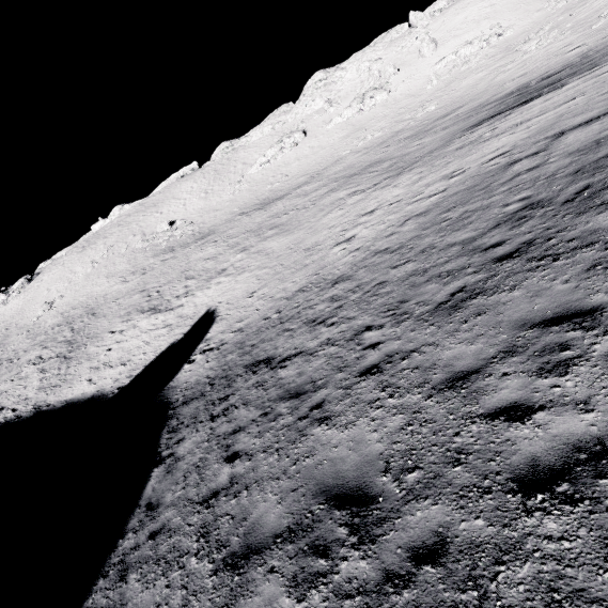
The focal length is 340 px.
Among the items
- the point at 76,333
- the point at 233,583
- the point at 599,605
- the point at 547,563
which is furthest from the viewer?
the point at 76,333

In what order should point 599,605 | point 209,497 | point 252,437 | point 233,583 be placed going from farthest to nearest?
point 252,437, point 209,497, point 233,583, point 599,605

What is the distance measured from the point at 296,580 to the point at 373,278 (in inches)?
396

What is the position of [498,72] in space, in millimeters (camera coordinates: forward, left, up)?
(42187, -23858, 28347)

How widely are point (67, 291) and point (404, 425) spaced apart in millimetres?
63870

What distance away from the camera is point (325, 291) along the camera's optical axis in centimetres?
1539

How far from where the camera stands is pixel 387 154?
3704 cm

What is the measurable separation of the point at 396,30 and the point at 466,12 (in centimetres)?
1563

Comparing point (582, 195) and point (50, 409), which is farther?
point (50, 409)

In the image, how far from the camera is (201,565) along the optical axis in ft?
17.1

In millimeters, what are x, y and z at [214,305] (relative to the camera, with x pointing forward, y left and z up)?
(26773, 6927, -101)

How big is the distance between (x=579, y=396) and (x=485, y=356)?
160cm

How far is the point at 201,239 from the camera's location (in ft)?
158

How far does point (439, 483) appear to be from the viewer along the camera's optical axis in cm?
398

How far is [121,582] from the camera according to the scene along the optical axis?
20.1 ft

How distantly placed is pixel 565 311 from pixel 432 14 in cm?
7956

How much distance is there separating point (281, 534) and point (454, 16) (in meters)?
78.6

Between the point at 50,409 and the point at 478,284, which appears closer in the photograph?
the point at 478,284

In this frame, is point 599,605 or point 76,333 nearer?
point 599,605

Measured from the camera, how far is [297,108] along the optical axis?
237 feet

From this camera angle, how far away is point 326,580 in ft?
12.3

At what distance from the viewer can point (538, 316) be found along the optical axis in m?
5.45

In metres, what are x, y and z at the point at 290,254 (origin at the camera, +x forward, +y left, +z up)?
(26.07, 1.01, 3.70)
